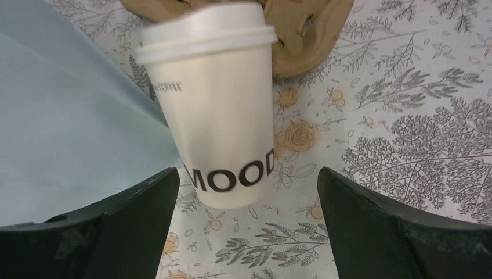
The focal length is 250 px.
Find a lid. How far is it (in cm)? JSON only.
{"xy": [226, 26], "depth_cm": 13.2}
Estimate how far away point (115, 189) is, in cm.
22.3
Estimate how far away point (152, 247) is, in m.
0.113
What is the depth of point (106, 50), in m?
0.276
